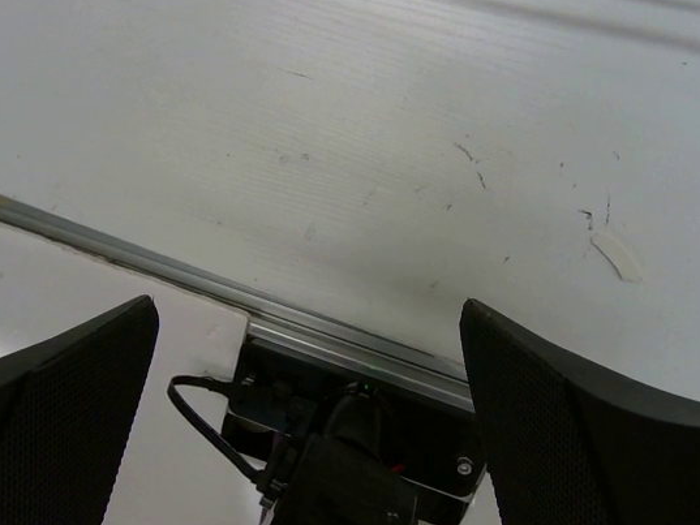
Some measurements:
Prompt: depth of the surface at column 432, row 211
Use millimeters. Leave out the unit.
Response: 336

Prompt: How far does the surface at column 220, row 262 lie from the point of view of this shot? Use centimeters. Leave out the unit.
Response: 37.7

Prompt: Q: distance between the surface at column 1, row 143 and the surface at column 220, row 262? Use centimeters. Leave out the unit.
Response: 19.6

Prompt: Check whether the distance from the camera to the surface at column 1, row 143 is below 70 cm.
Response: Yes.

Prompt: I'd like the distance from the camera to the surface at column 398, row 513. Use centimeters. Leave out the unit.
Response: 26.6

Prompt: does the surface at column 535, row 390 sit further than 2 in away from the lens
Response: Yes.

